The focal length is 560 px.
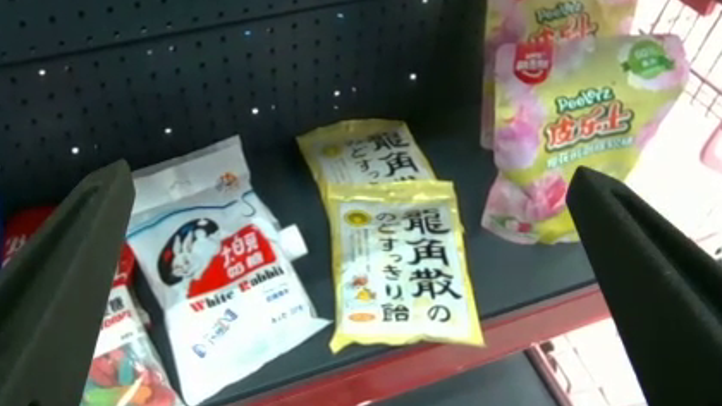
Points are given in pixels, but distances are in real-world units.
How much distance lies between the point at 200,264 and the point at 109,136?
0.604 feet

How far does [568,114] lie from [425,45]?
202mm

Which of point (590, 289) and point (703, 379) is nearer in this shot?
point (703, 379)

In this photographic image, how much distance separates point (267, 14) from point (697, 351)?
1.709 feet

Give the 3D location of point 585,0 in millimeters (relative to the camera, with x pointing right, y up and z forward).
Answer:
(230, 209, 611)

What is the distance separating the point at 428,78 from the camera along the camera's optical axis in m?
0.68

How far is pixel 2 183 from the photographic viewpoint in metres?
0.55

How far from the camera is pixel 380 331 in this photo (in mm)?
482

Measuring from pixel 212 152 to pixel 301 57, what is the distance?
13.9 cm

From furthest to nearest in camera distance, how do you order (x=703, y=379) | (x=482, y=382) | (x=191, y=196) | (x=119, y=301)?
1. (x=482, y=382)
2. (x=191, y=196)
3. (x=119, y=301)
4. (x=703, y=379)

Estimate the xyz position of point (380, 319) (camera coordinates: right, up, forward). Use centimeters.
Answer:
(1.6, -10.0, 48.9)

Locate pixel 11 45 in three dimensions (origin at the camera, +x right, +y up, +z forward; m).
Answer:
(-0.303, 0.136, 0.467)

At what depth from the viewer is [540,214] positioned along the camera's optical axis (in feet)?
1.84

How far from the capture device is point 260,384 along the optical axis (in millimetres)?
462

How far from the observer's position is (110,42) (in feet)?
1.64

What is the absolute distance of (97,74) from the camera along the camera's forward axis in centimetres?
51.6

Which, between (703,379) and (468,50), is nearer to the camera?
(703,379)

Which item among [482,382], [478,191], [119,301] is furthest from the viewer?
[482,382]

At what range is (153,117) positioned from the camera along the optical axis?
1.866 ft

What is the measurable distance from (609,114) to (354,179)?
24.6cm

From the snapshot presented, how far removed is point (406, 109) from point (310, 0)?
0.20 meters

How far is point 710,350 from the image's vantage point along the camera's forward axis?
3.49 inches
